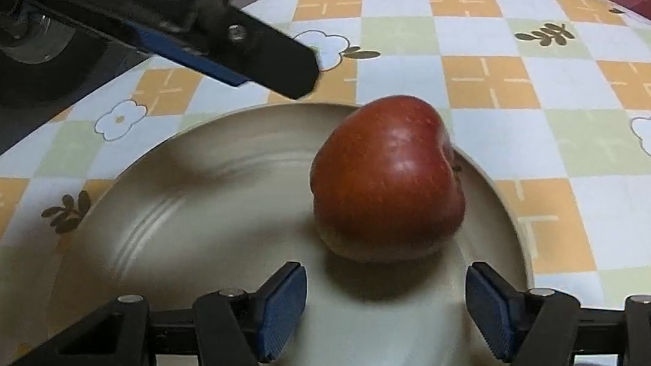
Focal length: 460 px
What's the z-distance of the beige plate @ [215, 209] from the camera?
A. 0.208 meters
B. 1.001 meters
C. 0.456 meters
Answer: A
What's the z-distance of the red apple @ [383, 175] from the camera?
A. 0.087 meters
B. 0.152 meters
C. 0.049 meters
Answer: B
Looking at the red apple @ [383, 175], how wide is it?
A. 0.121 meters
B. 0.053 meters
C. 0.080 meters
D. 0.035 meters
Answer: B
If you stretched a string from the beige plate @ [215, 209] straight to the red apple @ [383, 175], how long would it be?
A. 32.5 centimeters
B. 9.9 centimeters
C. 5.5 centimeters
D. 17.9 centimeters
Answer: B
